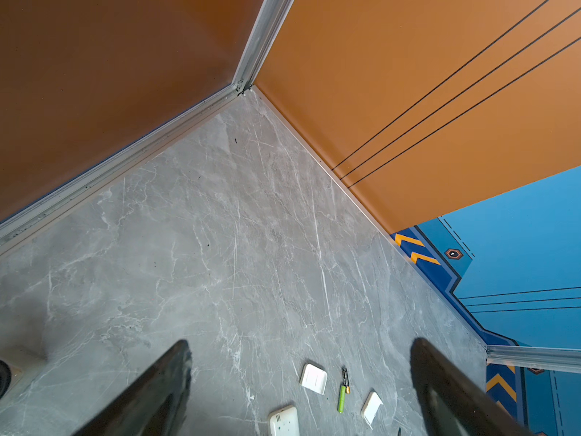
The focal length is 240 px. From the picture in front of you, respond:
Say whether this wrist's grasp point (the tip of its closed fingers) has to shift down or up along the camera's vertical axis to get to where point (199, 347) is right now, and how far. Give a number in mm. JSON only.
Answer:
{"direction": "down", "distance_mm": 151}

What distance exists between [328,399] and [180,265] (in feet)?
1.250

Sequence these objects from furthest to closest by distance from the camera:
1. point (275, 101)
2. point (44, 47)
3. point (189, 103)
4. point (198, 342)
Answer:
point (275, 101) → point (189, 103) → point (198, 342) → point (44, 47)

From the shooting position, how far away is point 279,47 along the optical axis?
58.3cm

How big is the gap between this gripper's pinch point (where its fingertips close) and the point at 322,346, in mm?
481

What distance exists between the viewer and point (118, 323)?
0.374m

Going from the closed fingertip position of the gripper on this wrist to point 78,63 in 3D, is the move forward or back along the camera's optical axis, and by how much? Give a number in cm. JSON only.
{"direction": "forward", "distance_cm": 19.4}

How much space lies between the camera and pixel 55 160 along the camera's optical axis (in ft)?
1.195

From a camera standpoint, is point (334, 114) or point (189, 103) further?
point (334, 114)

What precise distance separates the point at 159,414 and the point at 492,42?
0.595m

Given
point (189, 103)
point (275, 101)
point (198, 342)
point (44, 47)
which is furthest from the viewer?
point (275, 101)

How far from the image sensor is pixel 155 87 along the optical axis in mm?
425

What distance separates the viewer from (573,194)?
466 mm

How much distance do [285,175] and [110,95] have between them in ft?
1.186

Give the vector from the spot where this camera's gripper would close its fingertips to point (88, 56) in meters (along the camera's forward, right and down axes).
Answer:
(0.196, -0.237, -0.224)

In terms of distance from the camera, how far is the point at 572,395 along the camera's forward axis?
2.183 feet

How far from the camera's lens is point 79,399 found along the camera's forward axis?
0.333 meters

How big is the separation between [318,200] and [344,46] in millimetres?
329

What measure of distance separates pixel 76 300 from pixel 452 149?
72.9cm

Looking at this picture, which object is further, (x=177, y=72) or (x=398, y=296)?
(x=398, y=296)

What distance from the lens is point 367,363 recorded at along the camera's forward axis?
0.569 m

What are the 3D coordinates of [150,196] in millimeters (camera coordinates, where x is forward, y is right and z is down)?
(448, -247, -36)

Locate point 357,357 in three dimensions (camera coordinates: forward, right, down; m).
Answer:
(0.558, 0.154, 0.299)

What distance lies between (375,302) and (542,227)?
16.34 inches

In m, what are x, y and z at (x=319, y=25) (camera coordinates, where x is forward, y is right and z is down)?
(0.508, 0.063, -0.381)

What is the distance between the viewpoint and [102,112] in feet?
1.219

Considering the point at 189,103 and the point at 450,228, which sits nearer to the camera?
the point at 189,103
